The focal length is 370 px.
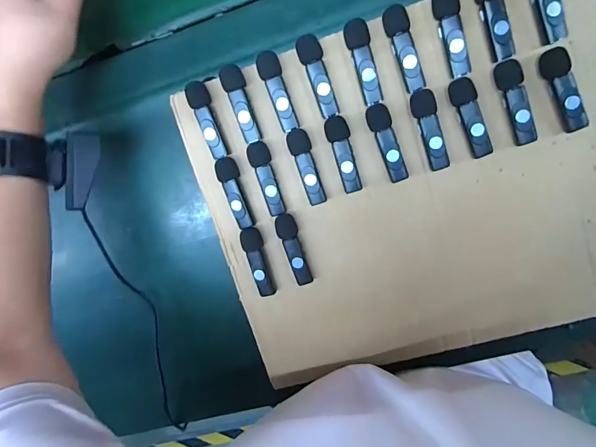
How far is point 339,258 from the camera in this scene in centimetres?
34.3

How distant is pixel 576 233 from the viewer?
1.037 feet

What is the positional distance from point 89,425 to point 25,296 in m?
0.110

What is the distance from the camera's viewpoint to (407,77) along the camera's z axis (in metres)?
0.294

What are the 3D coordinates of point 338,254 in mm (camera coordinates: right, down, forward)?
(38, 29, 343)

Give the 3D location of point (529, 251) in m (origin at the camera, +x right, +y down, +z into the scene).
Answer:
(0.201, 0.024, 0.321)

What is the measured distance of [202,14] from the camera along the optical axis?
0.369 m

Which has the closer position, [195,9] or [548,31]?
[548,31]

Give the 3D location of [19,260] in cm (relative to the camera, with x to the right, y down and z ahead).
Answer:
(-21.6, 2.9, 28.8)

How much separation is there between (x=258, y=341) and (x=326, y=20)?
31.3cm

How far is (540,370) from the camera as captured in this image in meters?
0.466

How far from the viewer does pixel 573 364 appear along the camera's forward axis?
3.461 feet

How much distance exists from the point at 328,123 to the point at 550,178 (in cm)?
19.0

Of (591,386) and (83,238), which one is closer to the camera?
(83,238)

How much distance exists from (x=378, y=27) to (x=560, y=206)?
213 millimetres

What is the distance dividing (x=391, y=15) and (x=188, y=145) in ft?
0.661

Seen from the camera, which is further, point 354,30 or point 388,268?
point 388,268

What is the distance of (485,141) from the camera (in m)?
0.298

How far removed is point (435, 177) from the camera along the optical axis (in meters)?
0.317

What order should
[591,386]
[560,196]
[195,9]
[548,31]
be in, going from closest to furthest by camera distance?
[548,31] < [560,196] < [195,9] < [591,386]

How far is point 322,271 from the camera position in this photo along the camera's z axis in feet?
1.139

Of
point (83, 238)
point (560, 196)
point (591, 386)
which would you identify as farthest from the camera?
point (591, 386)

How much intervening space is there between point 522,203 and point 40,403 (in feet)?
1.298
